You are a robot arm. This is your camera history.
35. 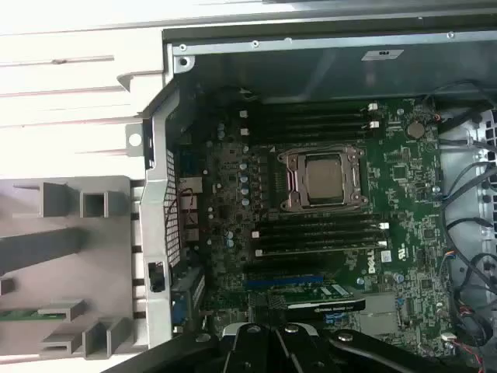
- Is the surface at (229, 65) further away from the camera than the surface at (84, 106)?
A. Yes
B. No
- B
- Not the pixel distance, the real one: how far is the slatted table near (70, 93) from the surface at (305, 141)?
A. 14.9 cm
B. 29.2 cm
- B
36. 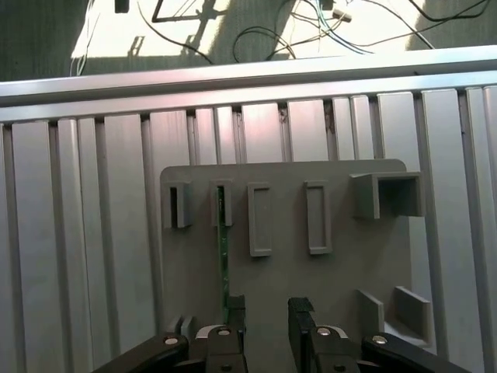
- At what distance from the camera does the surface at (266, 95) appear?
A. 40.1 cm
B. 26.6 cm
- B
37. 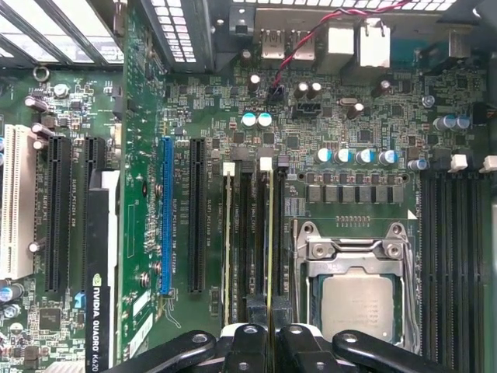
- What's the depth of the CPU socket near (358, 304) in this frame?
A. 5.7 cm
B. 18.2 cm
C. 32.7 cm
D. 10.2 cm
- B
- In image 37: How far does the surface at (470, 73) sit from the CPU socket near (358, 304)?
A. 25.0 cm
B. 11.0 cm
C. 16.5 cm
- C
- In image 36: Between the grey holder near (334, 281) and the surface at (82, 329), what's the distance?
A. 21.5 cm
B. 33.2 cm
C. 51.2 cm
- A
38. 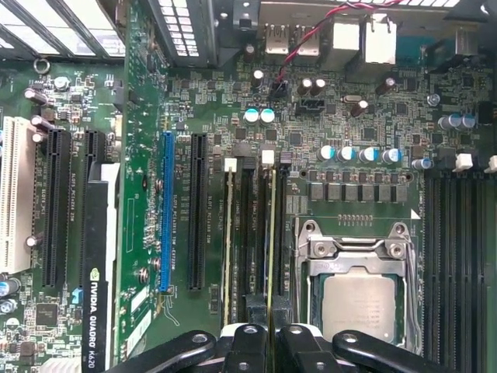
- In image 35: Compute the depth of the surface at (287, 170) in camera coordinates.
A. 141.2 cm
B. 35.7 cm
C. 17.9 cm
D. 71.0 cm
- B
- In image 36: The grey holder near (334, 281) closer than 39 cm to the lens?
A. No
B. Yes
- B
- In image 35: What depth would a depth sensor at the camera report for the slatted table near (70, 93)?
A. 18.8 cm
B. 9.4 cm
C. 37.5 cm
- C
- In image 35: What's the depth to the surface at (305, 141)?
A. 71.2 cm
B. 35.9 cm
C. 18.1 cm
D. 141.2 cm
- B
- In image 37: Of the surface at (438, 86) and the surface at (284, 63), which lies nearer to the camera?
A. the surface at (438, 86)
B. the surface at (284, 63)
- B
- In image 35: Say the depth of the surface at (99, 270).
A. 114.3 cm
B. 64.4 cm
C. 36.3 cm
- C
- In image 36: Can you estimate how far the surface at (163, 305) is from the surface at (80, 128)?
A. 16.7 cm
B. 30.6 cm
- A
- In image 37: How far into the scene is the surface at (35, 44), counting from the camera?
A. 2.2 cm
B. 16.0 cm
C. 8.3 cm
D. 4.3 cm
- B
